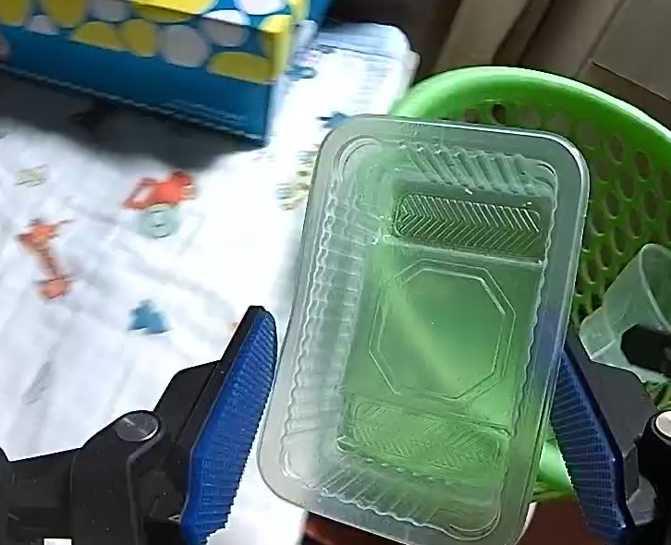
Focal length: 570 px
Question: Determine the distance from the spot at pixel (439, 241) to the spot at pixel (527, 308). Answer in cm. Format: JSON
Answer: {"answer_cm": 2.2}

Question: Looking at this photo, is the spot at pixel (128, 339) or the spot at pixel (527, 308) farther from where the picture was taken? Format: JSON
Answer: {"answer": "spot at pixel (128, 339)"}

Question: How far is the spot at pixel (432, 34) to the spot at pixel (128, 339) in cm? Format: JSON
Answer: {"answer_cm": 31.2}

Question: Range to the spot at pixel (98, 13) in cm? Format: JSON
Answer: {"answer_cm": 25.1}

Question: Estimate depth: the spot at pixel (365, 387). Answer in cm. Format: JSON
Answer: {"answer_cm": 12.0}

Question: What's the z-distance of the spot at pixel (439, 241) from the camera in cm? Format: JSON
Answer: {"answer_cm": 11.2}

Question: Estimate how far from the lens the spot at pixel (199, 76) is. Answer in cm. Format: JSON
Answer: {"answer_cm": 27.8}

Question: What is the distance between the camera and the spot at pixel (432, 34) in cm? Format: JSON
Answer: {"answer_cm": 40.2}

